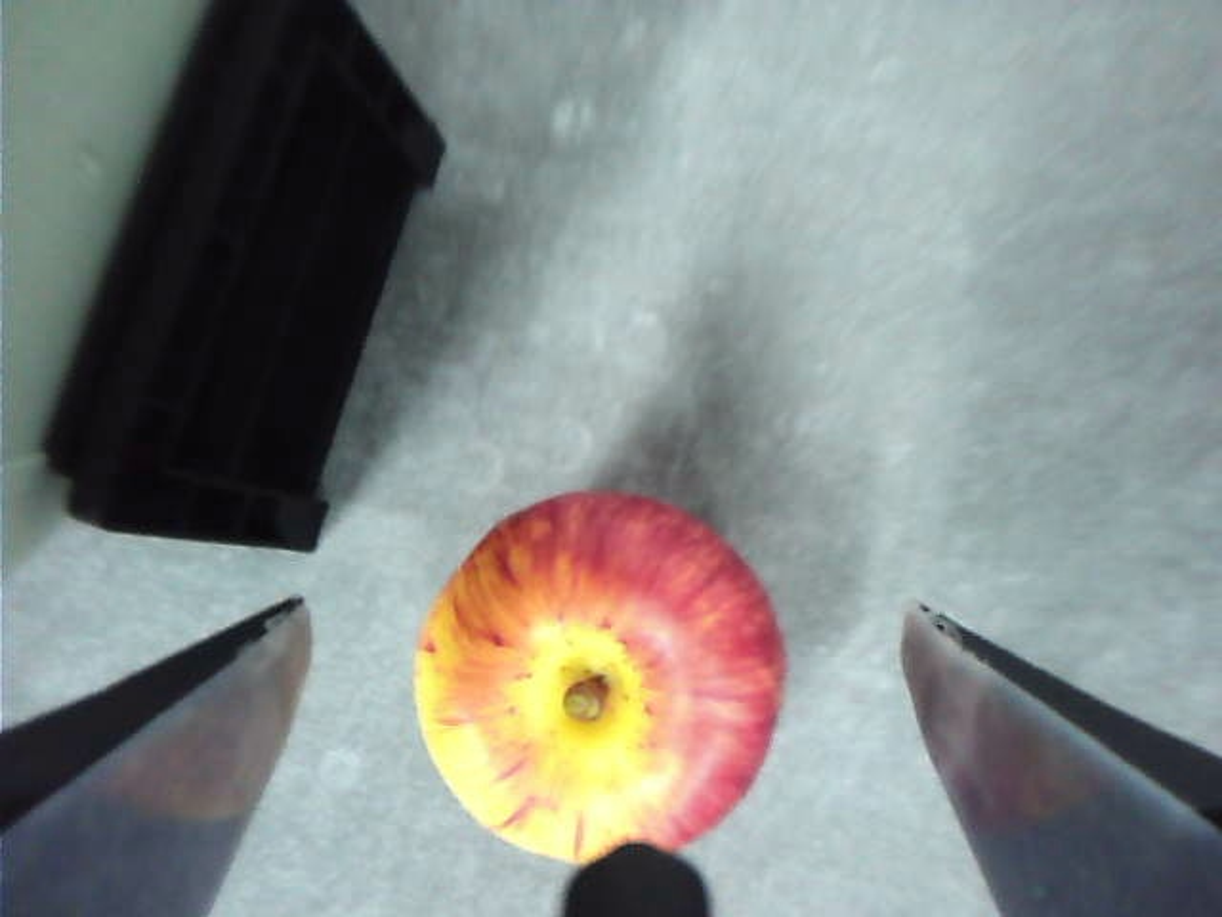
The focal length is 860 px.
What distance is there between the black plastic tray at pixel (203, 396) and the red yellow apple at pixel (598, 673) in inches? 3.9
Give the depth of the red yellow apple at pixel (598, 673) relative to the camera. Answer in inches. 6.0
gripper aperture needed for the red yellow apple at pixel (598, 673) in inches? 2.6
